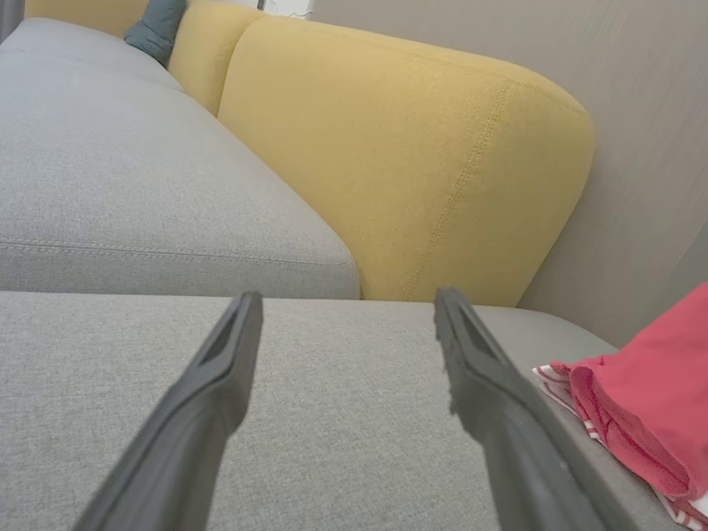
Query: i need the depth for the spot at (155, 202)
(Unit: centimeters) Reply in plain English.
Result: From the lens, the spot at (155, 202) is about 53.0 cm away.
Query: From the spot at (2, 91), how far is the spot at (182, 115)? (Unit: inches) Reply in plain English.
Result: Between the spot at (2, 91) and the spot at (182, 115), the distance is 13.9 in.
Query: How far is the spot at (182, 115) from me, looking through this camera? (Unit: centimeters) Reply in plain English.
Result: Relative to the camera, the spot at (182, 115) sits at a depth of 100.8 cm.
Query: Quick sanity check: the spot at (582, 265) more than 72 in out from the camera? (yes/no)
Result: No.
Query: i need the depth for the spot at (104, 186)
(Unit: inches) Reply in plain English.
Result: The z-distance from the camera to the spot at (104, 186) is 20.2 in.
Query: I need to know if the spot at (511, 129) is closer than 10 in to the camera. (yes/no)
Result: No.
